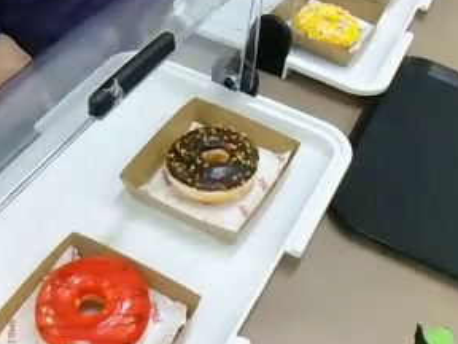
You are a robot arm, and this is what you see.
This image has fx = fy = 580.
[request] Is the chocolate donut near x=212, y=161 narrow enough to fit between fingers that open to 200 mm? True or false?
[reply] True.
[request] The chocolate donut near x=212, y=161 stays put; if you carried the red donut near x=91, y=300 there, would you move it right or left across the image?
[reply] Right.
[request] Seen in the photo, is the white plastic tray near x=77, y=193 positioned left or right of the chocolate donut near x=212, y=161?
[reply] Left.
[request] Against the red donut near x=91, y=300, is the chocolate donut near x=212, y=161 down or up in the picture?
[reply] Up.
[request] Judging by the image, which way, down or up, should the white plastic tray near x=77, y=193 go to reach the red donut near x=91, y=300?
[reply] Down.
